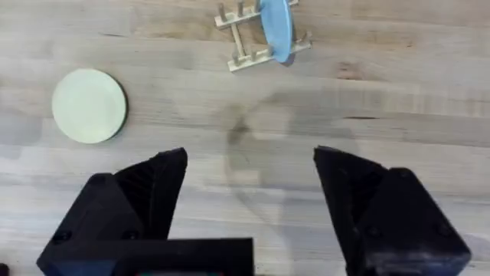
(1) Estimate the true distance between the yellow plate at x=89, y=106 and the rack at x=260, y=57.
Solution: 27.8 centimeters
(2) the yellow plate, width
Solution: 12.2 centimeters
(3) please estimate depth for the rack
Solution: 41.7 centimeters
